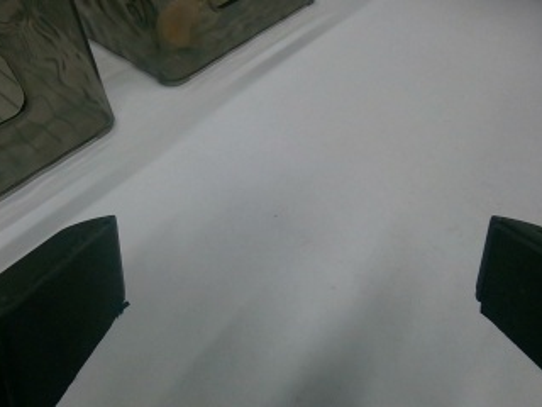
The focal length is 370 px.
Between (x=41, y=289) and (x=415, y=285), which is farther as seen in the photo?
(x=415, y=285)

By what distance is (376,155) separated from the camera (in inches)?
7.24

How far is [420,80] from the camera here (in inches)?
8.81

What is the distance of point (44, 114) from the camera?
0.152 meters

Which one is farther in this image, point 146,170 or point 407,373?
point 146,170

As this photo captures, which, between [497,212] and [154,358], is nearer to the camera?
[154,358]

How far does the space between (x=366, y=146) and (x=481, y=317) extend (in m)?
0.092

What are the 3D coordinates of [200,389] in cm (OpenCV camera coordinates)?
(-2.3, 6.0, 11.7)

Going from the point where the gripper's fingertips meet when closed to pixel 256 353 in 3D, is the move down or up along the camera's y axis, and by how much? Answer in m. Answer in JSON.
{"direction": "down", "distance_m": 0.045}

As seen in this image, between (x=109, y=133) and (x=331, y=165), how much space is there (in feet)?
0.370

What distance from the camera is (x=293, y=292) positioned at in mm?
139

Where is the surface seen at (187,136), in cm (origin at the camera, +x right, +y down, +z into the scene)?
(-4.3, -3.4, 18.6)

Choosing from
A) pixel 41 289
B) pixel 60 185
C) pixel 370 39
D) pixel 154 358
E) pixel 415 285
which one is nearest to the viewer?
pixel 41 289

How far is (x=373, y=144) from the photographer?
188 mm

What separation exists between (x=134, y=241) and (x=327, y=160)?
96 mm

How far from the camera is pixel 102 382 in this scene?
117mm

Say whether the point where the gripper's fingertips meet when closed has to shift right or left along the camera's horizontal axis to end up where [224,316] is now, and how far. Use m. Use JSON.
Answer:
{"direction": "left", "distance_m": 0.025}

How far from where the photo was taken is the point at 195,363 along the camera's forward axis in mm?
122

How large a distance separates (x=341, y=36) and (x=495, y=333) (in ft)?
0.662

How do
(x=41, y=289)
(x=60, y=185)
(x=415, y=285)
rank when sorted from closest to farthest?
(x=41, y=289)
(x=415, y=285)
(x=60, y=185)

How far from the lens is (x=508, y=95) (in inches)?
8.63

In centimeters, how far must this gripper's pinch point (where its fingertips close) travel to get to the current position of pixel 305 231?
4.3

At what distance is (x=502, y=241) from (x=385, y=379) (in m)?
0.067

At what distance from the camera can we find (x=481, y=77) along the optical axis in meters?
0.229

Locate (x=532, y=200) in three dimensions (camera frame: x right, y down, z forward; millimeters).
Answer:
(122, -1, 171)

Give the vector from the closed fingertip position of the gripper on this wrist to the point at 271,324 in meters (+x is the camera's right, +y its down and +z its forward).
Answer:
(-0.008, 0.037, 0.018)
